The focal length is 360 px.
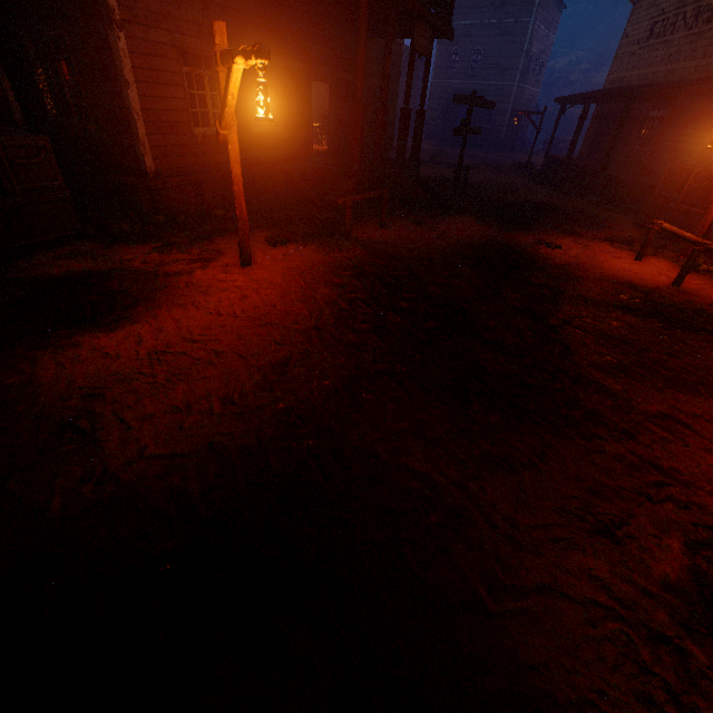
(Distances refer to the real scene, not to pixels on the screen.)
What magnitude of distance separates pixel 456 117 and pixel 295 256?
116 ft

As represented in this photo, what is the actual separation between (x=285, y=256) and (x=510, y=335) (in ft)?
15.0

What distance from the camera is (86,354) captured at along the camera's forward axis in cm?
417

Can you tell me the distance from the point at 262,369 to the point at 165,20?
759 cm

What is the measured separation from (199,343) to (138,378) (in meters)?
0.86

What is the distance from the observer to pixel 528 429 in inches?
144

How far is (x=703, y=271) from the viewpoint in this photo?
7965 millimetres

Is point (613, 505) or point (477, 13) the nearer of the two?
point (613, 505)

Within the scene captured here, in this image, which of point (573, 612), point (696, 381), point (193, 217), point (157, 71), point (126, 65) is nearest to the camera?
point (573, 612)

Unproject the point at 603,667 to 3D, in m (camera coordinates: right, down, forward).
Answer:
(1.44, 1.82, 2.09)

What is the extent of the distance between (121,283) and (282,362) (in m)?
3.48

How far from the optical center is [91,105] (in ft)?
23.7

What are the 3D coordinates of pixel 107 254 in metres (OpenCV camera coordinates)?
(-4.69, -1.92, 6.71)

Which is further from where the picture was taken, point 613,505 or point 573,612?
point 613,505

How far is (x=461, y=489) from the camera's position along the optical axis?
9.91ft

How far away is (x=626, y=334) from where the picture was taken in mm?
5477

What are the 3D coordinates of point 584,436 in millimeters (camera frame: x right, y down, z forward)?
(2327, 813, 3641)

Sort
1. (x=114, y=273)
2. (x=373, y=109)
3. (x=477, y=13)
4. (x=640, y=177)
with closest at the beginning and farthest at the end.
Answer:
(x=114, y=273) < (x=640, y=177) < (x=373, y=109) < (x=477, y=13)

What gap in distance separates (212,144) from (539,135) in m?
49.7

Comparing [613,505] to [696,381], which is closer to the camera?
[613,505]

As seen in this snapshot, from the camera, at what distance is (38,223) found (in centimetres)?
669

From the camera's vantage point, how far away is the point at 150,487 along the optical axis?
2.84 meters

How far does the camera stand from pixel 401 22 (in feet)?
34.5
